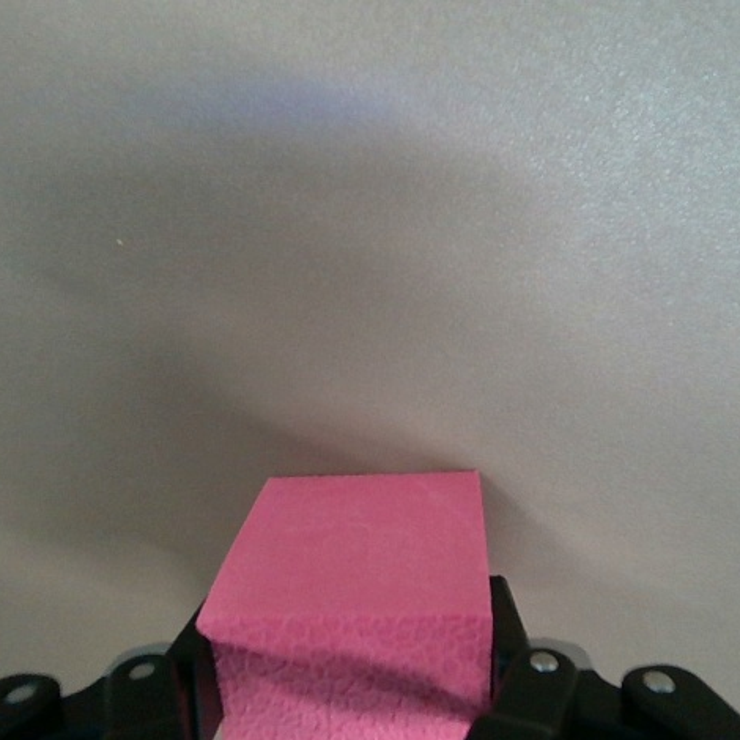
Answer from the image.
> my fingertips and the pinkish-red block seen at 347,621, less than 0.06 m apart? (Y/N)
Y
